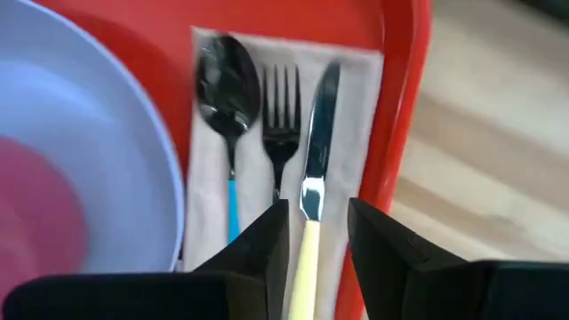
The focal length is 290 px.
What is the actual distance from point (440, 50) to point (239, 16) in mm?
131

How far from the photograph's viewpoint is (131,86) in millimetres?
170

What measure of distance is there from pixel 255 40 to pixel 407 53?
92 mm

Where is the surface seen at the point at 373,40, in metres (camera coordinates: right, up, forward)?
(0.052, 0.076, 0.181)

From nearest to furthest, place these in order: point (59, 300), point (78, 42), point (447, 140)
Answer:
point (59, 300) → point (78, 42) → point (447, 140)

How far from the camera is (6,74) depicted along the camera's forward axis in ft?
0.67

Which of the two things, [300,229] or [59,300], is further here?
[300,229]

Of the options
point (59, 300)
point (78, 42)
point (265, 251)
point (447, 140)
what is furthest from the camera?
point (447, 140)

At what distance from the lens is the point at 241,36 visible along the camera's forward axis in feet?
0.62

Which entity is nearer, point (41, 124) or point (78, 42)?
point (78, 42)

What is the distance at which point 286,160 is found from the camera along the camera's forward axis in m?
0.20

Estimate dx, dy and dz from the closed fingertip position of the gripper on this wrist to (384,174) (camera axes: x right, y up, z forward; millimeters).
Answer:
(48, 10, 72)

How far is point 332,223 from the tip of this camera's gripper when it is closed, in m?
0.10

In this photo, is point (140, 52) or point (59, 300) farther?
point (140, 52)

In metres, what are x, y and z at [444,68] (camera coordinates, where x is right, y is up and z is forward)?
(0.099, 0.059, 0.183)

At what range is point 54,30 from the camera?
0.553 ft

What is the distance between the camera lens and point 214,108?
17.8cm

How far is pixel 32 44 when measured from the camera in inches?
7.39

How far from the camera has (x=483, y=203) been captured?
200 millimetres

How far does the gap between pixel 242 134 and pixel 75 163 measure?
5.33 inches

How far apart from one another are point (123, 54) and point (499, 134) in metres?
0.26

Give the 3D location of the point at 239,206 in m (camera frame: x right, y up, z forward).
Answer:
(-0.037, -0.033, 0.208)

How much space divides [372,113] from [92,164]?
20.7 cm

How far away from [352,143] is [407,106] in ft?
0.13

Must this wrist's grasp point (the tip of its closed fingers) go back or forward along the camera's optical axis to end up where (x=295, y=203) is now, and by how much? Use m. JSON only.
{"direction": "forward", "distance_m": 0.095}

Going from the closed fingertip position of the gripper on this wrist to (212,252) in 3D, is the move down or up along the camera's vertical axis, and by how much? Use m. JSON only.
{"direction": "down", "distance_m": 0.049}

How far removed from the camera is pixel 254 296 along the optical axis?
50mm
